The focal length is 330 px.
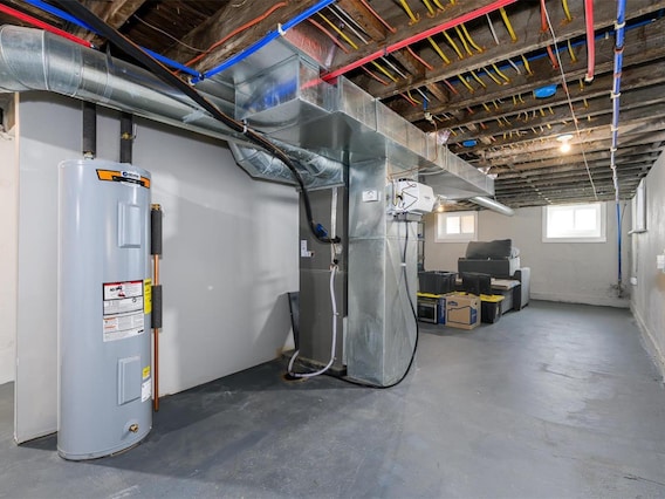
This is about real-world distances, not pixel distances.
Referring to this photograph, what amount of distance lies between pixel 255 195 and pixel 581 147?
3501mm

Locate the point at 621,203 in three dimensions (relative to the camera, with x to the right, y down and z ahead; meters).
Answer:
(5.95, -0.96, 6.82)

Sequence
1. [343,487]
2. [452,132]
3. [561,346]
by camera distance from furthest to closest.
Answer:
[561,346], [452,132], [343,487]

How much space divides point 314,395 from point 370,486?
3.48 ft

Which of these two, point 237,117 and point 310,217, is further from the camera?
point 310,217

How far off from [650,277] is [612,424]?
107 inches

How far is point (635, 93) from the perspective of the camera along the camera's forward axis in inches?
97.4

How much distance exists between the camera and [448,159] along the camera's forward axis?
3.40m

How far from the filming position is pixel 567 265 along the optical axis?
7343 millimetres

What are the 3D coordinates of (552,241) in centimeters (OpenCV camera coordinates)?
(499, -18, 751)

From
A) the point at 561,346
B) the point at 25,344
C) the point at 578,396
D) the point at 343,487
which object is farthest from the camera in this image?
the point at 561,346

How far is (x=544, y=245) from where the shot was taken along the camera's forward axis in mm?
7619

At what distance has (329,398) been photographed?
2569 mm

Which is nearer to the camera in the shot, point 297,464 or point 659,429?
point 297,464

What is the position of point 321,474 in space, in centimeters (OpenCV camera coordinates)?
(-6, 117, 169)

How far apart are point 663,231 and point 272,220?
145 inches

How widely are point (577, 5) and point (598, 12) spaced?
100 millimetres

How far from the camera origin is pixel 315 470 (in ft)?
5.66

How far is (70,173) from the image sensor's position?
1.76 metres

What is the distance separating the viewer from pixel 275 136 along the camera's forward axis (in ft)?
7.63

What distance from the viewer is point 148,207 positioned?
2.00 m

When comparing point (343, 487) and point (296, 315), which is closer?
point (343, 487)

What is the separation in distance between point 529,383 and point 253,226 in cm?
291
